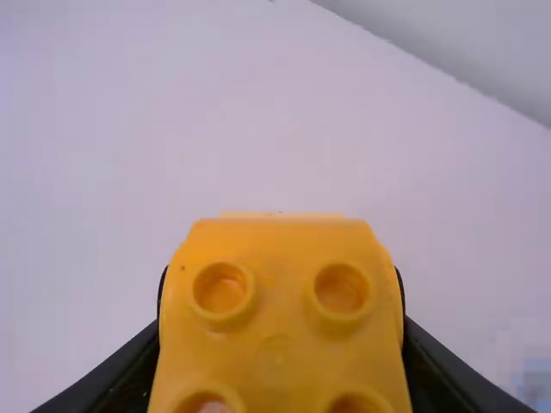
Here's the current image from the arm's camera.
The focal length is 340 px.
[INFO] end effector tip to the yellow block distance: 4 centimeters.
